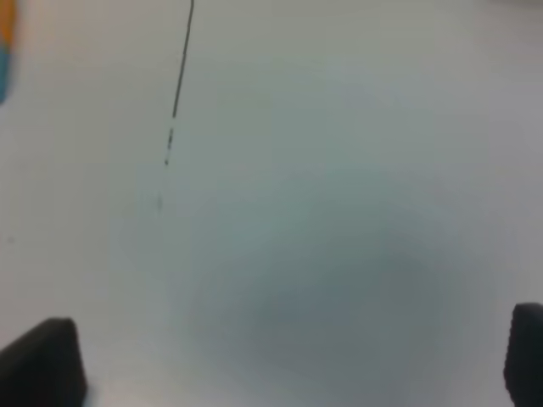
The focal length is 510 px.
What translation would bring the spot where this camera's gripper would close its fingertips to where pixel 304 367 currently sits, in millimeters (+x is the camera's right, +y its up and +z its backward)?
(17, -68, -196)

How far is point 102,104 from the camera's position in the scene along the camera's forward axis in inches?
13.65

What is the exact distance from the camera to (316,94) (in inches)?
14.33

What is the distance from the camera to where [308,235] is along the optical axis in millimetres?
337

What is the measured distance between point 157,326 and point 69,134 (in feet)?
0.454

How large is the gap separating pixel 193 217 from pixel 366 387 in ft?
0.499

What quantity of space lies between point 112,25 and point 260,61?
0.106 meters

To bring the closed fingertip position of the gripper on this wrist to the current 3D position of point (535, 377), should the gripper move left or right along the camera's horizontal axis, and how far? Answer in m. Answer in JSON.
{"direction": "right", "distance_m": 0.051}

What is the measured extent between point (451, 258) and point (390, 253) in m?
0.041

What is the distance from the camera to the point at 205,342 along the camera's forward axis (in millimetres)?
314

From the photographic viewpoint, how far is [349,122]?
1.183ft

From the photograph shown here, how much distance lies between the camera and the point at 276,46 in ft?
1.215

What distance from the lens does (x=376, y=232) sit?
1.121 feet

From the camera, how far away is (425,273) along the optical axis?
1.107 feet

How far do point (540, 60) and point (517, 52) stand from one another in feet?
0.060

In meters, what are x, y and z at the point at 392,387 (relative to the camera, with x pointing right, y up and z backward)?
(0.075, -0.111, -0.317)

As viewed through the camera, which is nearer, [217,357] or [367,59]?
[217,357]

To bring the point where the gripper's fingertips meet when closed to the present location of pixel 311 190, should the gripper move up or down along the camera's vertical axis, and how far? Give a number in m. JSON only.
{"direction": "up", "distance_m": 0.042}

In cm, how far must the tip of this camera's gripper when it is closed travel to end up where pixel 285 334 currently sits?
20.6

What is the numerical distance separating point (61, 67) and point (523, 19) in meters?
0.341

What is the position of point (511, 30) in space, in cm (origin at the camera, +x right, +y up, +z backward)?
(18.3, 13.3, -39.1)

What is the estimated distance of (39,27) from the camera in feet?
1.166

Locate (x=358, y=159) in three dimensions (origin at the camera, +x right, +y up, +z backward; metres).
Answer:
(0.062, 0.033, -0.354)
